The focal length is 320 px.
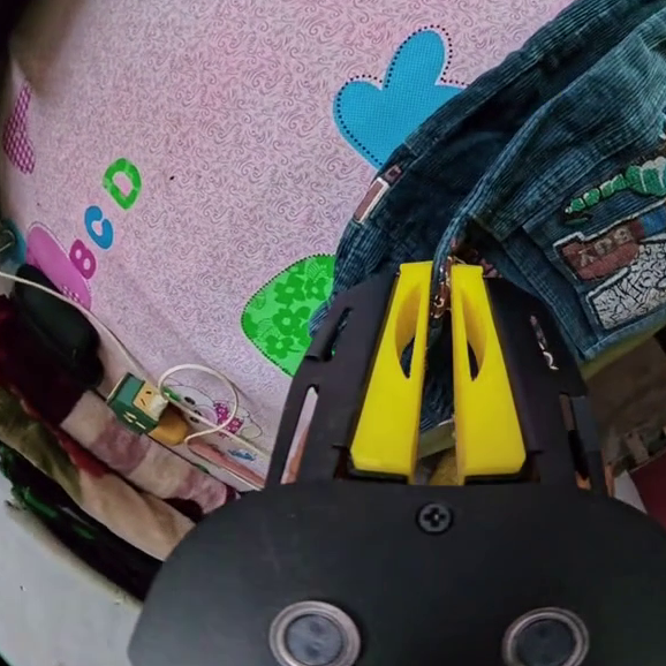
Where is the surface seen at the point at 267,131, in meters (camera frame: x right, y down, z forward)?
(-0.048, -0.123, 0.181)

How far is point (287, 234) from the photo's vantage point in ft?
0.741

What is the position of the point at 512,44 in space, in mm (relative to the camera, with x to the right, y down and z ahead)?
(91, -163, 114)

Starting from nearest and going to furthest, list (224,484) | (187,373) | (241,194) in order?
(241,194), (187,373), (224,484)

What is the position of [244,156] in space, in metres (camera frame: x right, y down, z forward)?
(-0.064, -0.112, 0.195)

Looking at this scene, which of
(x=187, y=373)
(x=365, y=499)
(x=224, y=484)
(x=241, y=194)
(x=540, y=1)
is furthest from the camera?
(x=224, y=484)

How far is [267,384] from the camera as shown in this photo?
33.3 cm

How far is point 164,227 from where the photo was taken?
24.2 cm

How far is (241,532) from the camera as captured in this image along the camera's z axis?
0.056 meters

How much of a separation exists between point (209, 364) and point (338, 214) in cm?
21.0

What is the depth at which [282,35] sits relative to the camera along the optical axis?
0.141m

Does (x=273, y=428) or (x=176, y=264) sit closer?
(x=176, y=264)

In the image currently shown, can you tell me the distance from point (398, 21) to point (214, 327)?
0.275 metres

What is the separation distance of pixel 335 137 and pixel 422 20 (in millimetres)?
88

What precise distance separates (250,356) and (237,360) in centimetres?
1.6

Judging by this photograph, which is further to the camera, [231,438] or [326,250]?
[231,438]

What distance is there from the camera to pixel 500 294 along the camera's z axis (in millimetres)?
93

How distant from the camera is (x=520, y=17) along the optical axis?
4.02 inches

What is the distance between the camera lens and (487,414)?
6.9cm

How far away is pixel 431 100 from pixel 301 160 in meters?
0.089

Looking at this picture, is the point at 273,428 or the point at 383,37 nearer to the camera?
the point at 383,37

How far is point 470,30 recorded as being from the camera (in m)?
0.116

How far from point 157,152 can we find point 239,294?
127 millimetres
